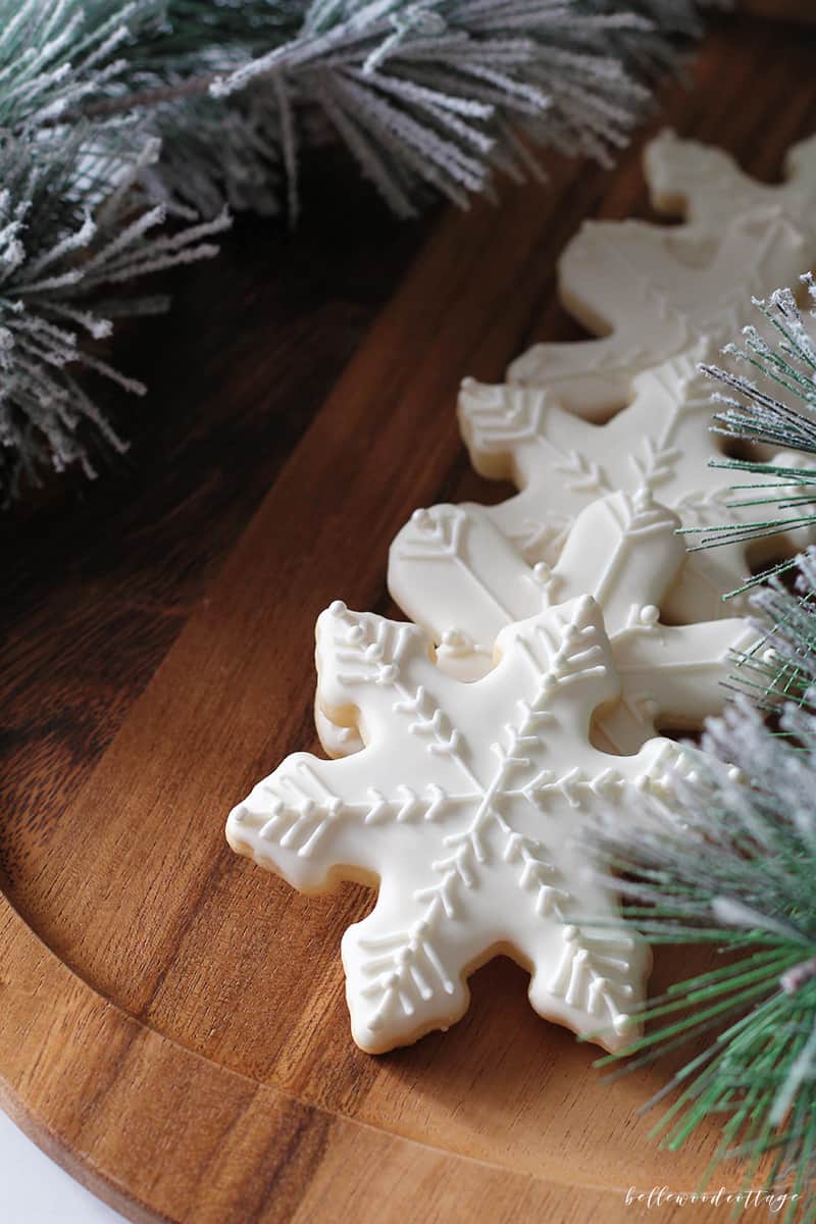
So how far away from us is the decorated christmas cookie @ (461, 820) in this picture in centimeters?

39.1

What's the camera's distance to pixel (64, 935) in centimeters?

40.6

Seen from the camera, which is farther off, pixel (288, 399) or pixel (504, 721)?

pixel (288, 399)

